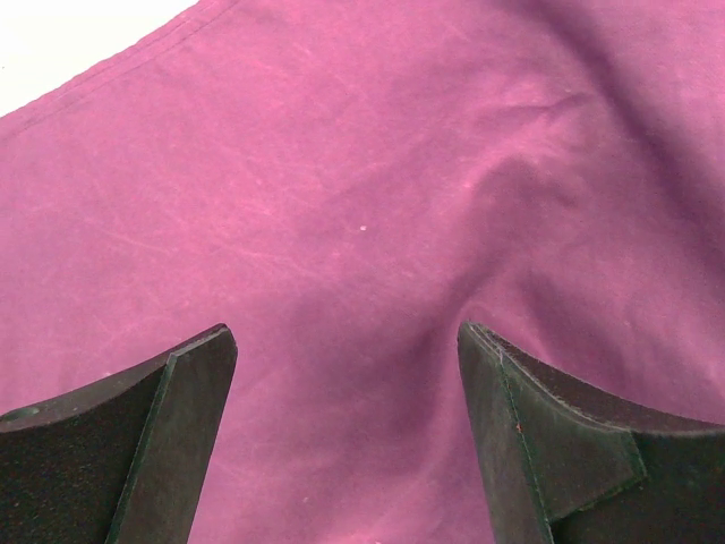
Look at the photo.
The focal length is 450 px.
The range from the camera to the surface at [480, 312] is 0.189 m.
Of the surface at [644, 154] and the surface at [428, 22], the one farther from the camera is the surface at [428, 22].
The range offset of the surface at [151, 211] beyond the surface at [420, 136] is 0.031 m.
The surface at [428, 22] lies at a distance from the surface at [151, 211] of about 0.155 m.
